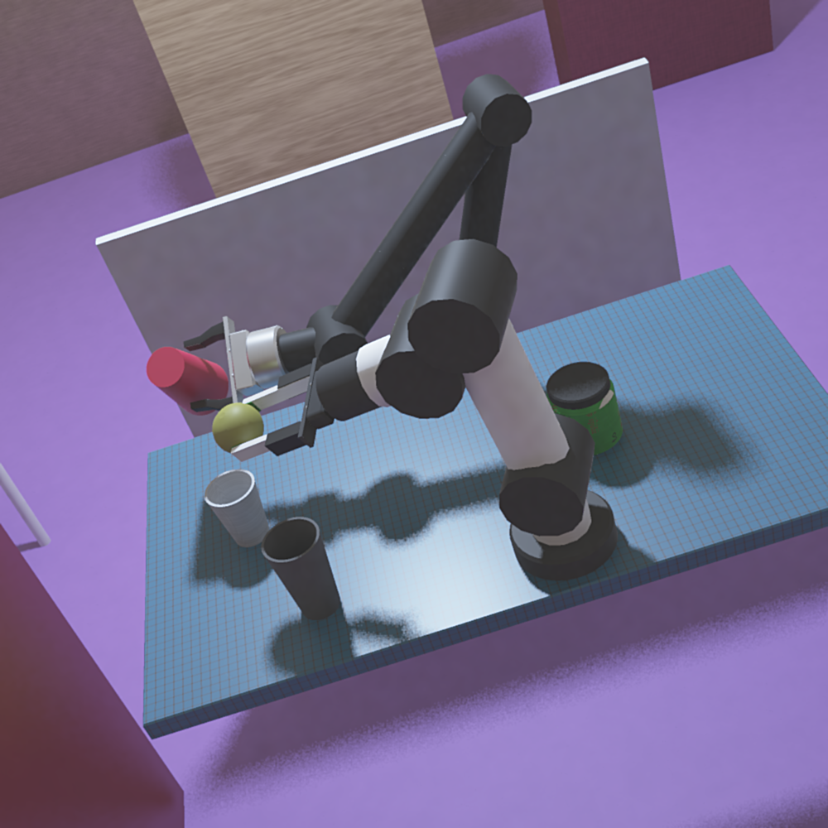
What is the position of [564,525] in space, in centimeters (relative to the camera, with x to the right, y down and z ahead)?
(16.4, 12.2, 130.5)

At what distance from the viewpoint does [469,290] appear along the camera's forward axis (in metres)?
1.144

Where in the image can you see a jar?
(587, 401)

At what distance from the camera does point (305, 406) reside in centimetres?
132.6

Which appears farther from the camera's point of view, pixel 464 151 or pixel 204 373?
pixel 204 373

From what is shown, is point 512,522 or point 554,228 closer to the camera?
point 512,522

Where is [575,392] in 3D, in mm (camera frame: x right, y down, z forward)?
(196, -27, 1455)

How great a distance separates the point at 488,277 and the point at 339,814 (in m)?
1.294

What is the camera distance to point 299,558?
4.372 feet

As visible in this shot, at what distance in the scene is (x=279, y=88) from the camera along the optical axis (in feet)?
10.219

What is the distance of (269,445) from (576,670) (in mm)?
1102

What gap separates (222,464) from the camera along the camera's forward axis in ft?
5.533

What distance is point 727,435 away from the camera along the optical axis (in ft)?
4.804

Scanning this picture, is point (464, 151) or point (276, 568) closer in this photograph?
point (276, 568)

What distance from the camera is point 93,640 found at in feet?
8.624

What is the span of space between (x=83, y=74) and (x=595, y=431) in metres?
3.530

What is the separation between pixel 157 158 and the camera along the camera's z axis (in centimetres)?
453.0

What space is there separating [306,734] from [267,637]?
93.5cm
